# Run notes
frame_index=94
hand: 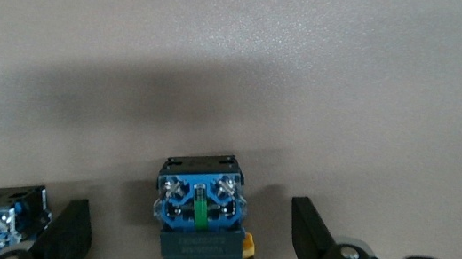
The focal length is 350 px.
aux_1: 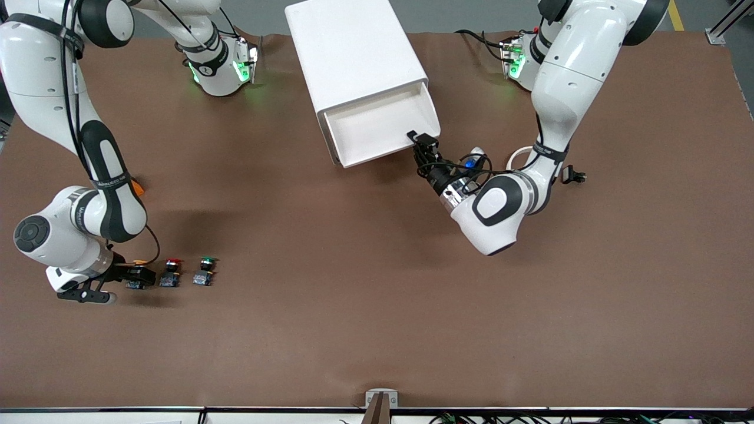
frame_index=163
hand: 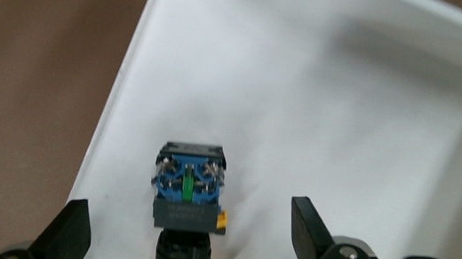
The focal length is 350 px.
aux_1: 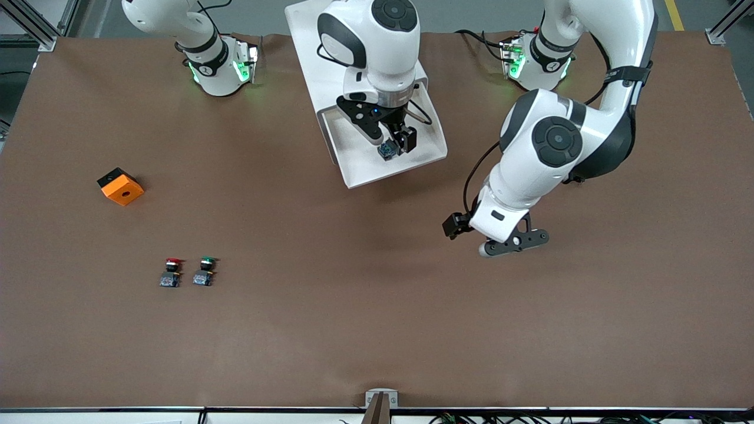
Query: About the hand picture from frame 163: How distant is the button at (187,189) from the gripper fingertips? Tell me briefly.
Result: Straight-line range from the fingertips to the button at (187,189): 2.3 centimetres.
